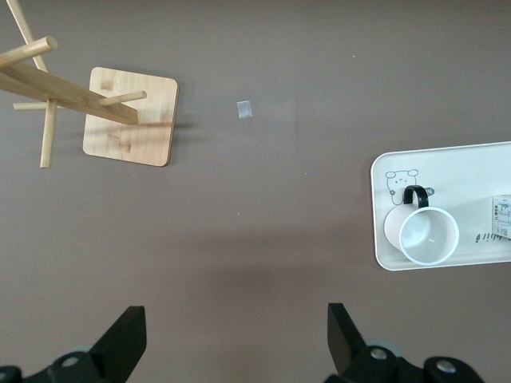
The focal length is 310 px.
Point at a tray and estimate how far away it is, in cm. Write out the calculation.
Position in the image: (461, 177)
Edge pixels: (373, 212), (492, 203)
Span in the image = √((492 − 373)² + (212 − 203)²) = 119 px
Real span ≈ 21.7 cm
Distance from the camera = focal length × real span / span in the image = 310 × 21.7 / 119 = 56.5 cm
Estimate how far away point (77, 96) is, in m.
0.383
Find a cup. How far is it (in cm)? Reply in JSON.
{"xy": [423, 230], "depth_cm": 57.1}
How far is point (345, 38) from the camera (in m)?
0.547
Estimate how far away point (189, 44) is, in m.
0.558
